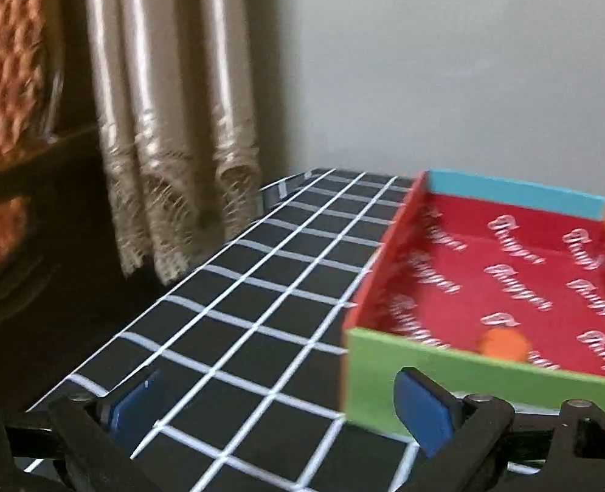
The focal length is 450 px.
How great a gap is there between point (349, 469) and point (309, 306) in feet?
0.44

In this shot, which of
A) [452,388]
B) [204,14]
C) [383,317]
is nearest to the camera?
[452,388]

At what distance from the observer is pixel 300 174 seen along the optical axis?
623mm

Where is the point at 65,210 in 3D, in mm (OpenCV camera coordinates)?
(-354, -56, 613)

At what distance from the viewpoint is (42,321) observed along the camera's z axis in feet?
1.94

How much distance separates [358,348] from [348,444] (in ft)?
0.17

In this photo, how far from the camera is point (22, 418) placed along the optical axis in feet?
0.26

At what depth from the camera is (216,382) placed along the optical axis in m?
0.24

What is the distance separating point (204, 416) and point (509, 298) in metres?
0.22

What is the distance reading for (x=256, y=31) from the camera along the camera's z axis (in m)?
0.59

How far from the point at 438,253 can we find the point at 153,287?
44.8 cm

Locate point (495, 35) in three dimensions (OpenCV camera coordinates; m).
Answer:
(0.231, -0.251, 0.465)

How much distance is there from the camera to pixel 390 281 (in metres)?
0.27

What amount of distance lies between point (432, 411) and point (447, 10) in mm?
512

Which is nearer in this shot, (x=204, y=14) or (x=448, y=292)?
(x=448, y=292)

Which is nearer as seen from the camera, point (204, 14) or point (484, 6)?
point (484, 6)

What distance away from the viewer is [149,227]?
577 mm

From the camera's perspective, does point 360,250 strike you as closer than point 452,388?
No

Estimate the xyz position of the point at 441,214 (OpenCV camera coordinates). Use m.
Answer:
(0.123, -0.028, 0.387)

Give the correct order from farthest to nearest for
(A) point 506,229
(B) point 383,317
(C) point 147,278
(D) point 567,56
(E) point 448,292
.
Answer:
(C) point 147,278 → (D) point 567,56 → (A) point 506,229 → (E) point 448,292 → (B) point 383,317

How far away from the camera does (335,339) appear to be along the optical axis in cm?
27.1

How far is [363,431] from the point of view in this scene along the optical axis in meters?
0.20

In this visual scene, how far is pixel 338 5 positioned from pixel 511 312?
17.47 inches
